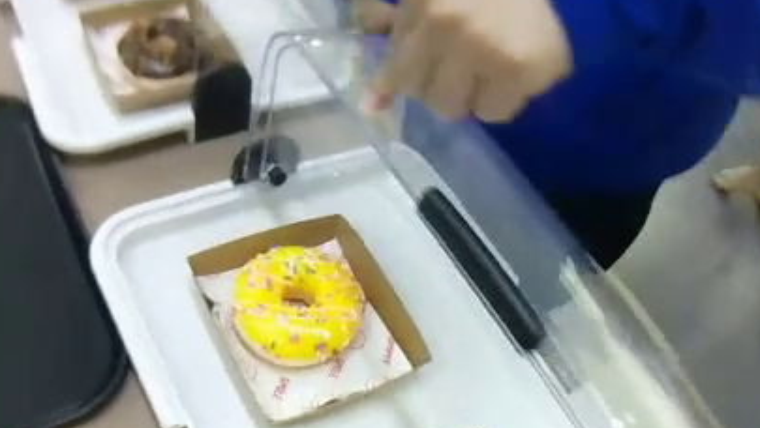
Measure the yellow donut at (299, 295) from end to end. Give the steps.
Physical size ≈ 9.0 cm
Opposite edges: (233, 305), (363, 305)
Size in pixels = 363 − 233 = 130 px
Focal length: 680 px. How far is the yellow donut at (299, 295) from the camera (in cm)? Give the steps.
Depth = focal length × physical size ÷ size in pixels = 680 × 9.0 ÷ 130 = 47.1 cm
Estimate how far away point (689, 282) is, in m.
1.971
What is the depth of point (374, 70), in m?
0.377
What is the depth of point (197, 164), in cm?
57.0
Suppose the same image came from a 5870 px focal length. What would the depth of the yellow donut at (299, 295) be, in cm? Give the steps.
Depth = focal length × physical size ÷ size in pixels = 5870 × 9.0 ÷ 130 = 406.4 cm
